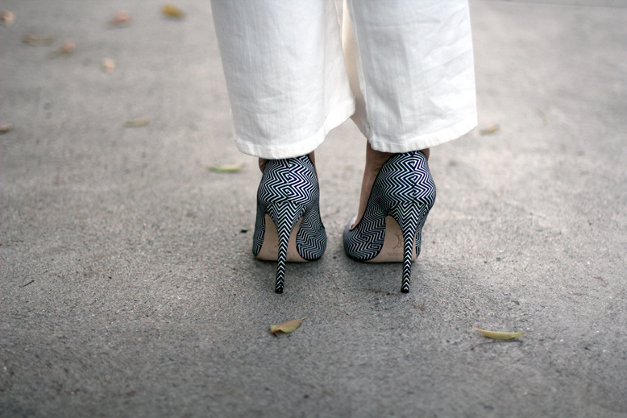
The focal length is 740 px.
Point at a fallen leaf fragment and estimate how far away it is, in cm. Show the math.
Position in the image: (500, 334)
Opposite edges: (472, 327), (525, 332)
Span in the image = sqrt((525 - 472)^2 + (332 - 327)^2) = 53 px
Actual span ≈ 5.9 cm
Distance from the camera = focal length * actual span / span in the image = 740 * 5.9 / 53 = 82.4 cm
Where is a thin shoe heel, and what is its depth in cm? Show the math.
Position in the image: (284, 232)
Opposite edges: (278, 292), (287, 202)
Span in the image = sqrt((287 - 278)^2 + (292 - 202)^2) = 90 px
Actual span ≈ 10.4 cm
Distance from the camera = focal length * actual span / span in the image = 740 * 10.4 / 90 = 85.5 cm
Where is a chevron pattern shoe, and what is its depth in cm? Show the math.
Position in the image: (393, 215)
Opposite edges: (375, 262), (417, 151)
Span in the image = sqrt((417 - 375)^2 + (262 - 151)^2) = 119 px
Actual span ≈ 13.8 cm
Distance from the camera = focal length * actual span / span in the image = 740 * 13.8 / 119 = 85.8 cm
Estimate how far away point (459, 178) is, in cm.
115.8
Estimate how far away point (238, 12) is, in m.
0.747
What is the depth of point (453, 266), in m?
0.935
